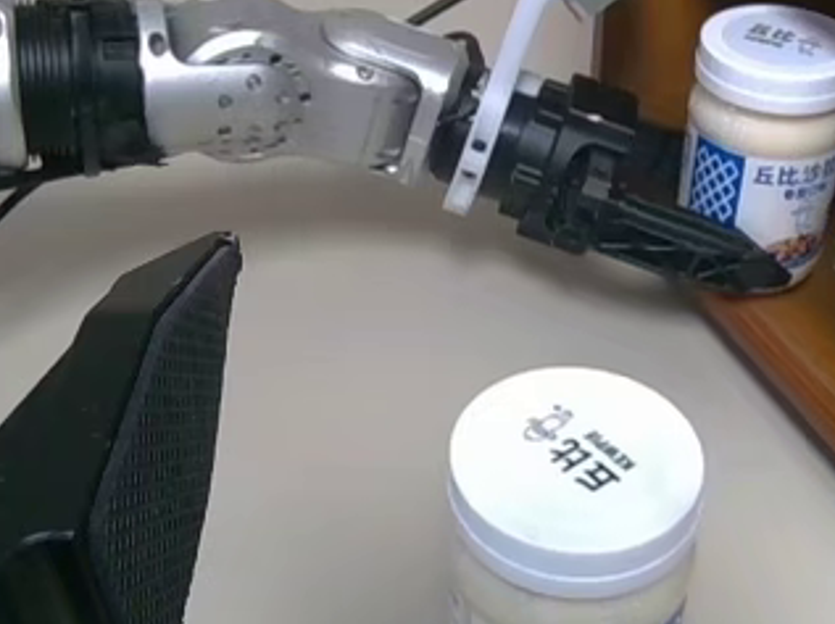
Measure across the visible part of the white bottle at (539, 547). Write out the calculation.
Real span ≈ 4.7 cm
Edge pixels: (455, 546), (690, 549)
Span in the image = √((690 - 455)² + (549 - 546)²) = 235 px
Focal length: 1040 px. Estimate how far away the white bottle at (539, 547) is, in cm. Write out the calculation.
Distance from the camera = focal length × real span / span in the image = 1040 × 4.7 / 235 = 20.8 cm
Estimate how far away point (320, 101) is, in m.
0.358
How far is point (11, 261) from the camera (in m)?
0.434
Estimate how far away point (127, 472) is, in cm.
7.5
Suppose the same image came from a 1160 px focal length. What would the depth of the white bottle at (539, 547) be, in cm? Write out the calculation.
Distance from the camera = focal length × real span / span in the image = 1160 × 4.7 / 235 = 23.2 cm
